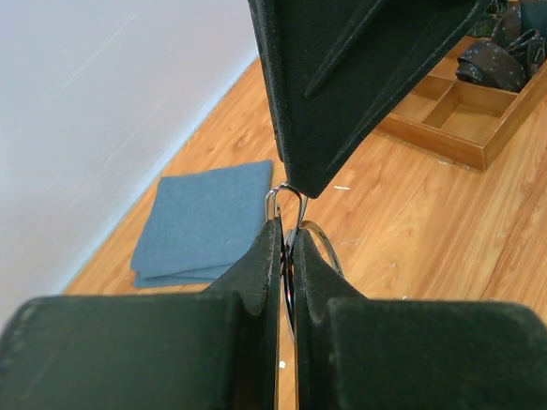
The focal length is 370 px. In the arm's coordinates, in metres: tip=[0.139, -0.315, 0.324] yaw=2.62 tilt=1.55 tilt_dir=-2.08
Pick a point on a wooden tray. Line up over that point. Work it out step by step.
Wooden tray: pixel (463, 121)
Spot straight below the gripper: (421, 384)
Gap right in the image ≈ 0.122 m
Gap up in the image ≈ 0.320 m
Image right, in the arm's axes = (cos(yaw), sin(yaw)) = (cos(2.62), sin(2.62)) = (-0.867, 0.498)
Image up, in the arm's axes = (-sin(yaw), cos(yaw)) = (-0.498, -0.867)
Move = gap right · image right + gap up · image up = 0.122 · (-0.867, 0.498) + 0.320 · (-0.498, -0.867) = (-0.265, -0.217) m
New position = tip + move = (0.139, -0.315) + (-0.265, -0.217) = (-0.126, -0.532) m
Distance to move = √((-0.265)² + (-0.217)²) = 0.343 m
Lined up before moving (within 0.02 m)? 0.343 ≥ 0.02, so no
